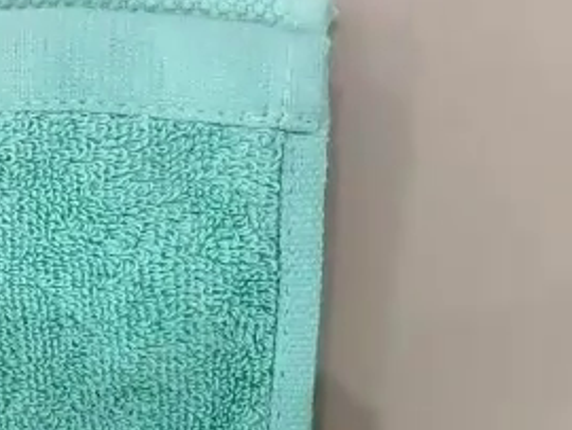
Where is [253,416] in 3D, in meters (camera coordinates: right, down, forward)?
(-0.006, 0.037, 0.137)

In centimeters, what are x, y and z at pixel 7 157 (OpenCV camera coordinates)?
(-5.2, -1.2, 13.9)

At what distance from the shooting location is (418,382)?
14.7 centimetres

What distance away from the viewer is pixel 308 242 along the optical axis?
13.6 centimetres

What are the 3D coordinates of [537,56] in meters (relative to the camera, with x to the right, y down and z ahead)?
(0.049, -0.031, 0.142)

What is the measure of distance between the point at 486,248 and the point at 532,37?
0.137 feet

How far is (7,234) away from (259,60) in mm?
57

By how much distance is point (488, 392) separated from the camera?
0.147m

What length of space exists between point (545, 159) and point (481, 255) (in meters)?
0.022

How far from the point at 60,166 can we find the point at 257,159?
0.120 ft

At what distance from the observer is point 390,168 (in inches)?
5.65

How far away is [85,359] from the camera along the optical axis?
13.8cm

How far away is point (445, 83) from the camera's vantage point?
142mm

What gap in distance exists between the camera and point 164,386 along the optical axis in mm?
137

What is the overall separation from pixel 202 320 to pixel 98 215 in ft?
0.089

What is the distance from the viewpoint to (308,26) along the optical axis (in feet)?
0.446

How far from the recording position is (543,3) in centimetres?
14.1

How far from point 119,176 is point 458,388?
0.077m
